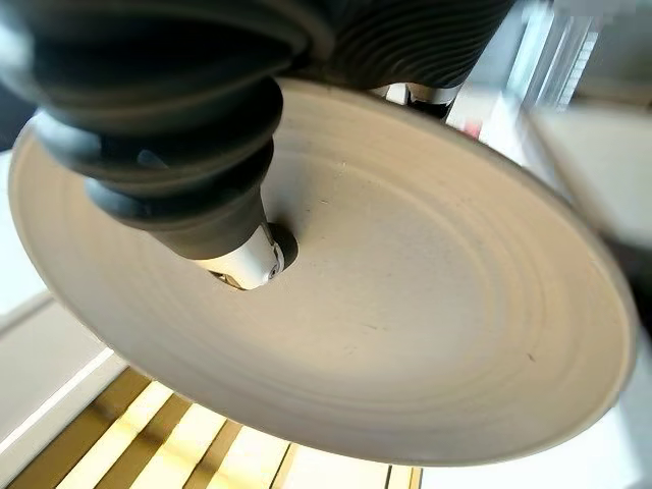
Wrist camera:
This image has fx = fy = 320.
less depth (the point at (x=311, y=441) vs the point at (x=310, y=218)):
the point at (x=310, y=218)
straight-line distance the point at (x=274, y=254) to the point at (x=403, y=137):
6 cm
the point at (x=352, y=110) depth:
6 cm
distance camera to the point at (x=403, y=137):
7 cm
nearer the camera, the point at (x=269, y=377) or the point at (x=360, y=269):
the point at (x=360, y=269)
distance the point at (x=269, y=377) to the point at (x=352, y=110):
17 cm
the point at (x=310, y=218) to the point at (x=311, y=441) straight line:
16 cm
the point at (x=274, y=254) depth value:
11 cm
